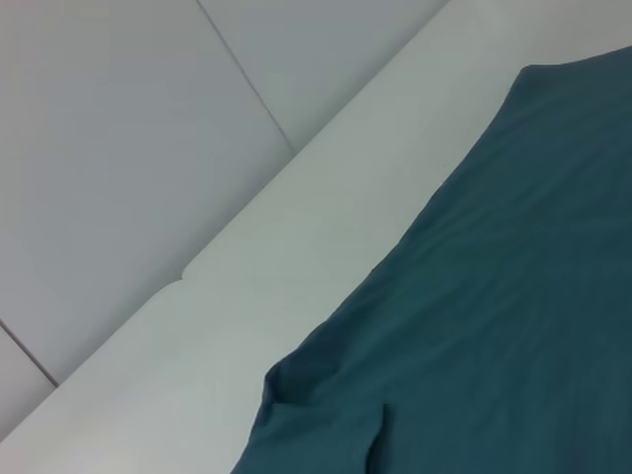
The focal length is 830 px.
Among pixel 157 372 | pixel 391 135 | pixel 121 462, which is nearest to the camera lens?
pixel 121 462

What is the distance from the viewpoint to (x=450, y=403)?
1.451 feet

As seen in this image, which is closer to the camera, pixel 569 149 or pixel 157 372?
pixel 569 149

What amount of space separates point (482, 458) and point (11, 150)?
1.839 feet

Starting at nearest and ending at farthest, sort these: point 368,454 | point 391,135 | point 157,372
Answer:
point 368,454 → point 157,372 → point 391,135

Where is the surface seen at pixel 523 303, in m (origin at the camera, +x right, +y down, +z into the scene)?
(0.118, 0.038, 0.479)

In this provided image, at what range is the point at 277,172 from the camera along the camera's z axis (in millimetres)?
973

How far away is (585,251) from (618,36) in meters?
0.311

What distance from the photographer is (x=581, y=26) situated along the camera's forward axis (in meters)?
0.789

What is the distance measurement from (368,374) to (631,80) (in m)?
0.314

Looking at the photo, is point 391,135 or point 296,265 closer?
point 296,265

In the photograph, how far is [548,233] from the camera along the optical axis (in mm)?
526

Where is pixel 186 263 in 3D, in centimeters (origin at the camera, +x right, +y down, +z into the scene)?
(-14.0, 2.9, 89.7)

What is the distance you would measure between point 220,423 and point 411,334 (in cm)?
14.7

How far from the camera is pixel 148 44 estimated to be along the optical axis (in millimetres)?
863

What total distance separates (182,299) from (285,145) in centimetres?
26.5

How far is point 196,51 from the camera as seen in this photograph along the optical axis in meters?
0.899

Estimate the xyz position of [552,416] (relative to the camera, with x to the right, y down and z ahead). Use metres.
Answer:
(0.111, 0.084, 0.394)

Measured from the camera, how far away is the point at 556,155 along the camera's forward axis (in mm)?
607

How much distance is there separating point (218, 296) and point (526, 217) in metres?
0.306

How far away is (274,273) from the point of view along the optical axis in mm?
722

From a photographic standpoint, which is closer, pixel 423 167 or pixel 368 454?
pixel 368 454

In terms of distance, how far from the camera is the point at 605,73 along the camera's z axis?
67.0 centimetres
